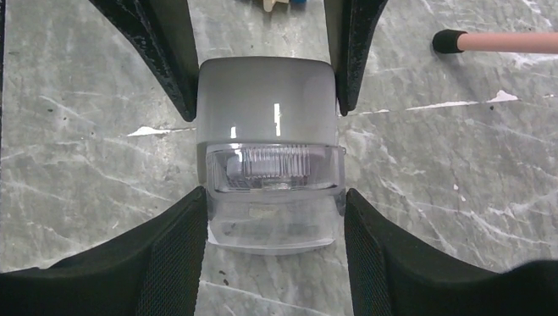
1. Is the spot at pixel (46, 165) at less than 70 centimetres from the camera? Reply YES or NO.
YES
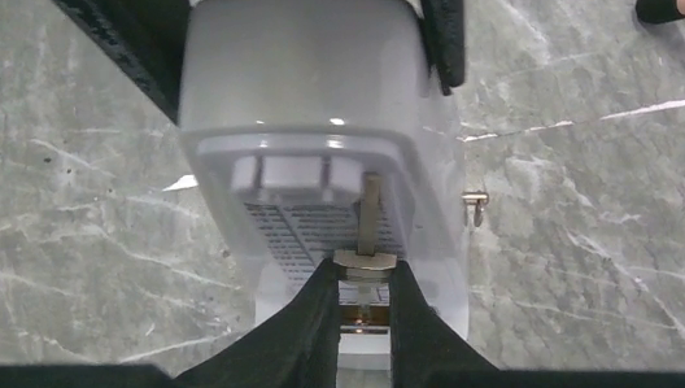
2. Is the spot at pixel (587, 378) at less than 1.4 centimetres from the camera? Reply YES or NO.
NO
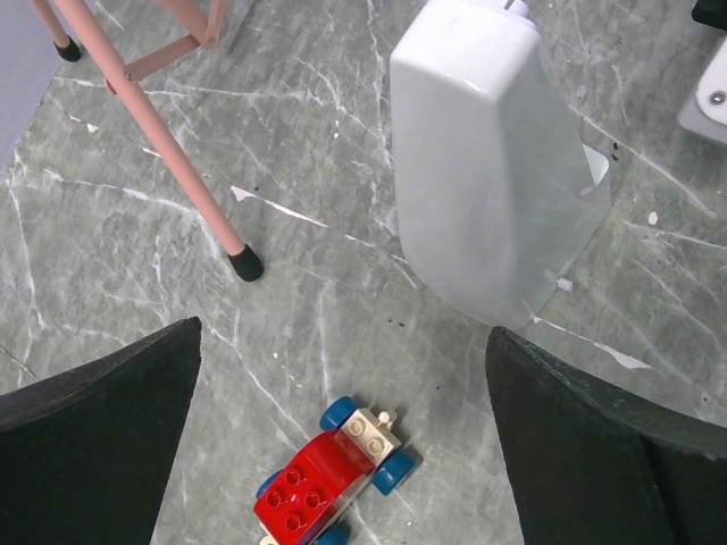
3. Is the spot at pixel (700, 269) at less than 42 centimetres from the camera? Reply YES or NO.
YES
